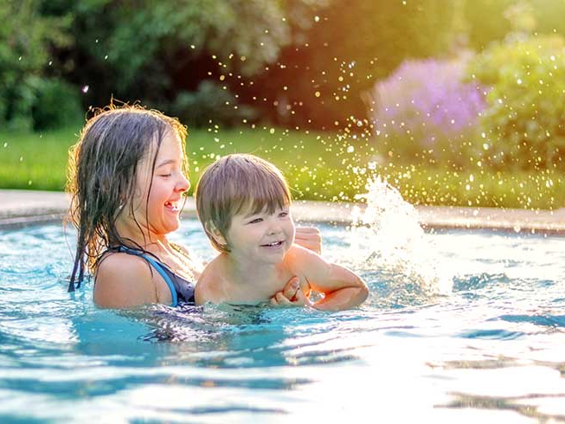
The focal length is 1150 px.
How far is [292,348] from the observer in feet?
12.7

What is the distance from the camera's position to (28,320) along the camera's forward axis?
446 centimetres

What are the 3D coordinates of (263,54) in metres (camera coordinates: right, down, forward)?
(-0.29, -2.39, 17.55)

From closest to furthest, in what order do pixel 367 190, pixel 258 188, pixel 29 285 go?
pixel 258 188, pixel 29 285, pixel 367 190

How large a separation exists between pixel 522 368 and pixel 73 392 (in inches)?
54.9

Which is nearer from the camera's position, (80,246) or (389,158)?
(80,246)

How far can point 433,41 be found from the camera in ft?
60.9

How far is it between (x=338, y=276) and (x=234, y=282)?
16.5 inches

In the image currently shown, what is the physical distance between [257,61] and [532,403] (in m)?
14.8

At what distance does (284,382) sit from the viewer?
3.40 meters

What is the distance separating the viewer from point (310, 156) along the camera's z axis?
14301 millimetres

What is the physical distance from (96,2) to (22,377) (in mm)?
14650

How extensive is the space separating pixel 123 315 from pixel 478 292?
6.02 feet

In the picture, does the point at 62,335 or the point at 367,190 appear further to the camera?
the point at 367,190

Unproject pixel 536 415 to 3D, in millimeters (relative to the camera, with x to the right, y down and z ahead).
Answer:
(676, 542, 3051)

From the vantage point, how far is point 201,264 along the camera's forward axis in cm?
517

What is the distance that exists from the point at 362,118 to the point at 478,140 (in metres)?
7.69

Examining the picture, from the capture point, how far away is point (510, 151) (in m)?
10.8

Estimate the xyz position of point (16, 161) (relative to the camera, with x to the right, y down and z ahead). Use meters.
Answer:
(-2.81, -0.53, 12.21)

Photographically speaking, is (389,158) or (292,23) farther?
(292,23)

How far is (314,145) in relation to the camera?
52.7ft

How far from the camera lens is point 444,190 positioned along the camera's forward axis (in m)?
9.52

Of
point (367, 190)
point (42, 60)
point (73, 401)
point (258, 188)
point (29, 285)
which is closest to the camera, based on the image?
point (73, 401)
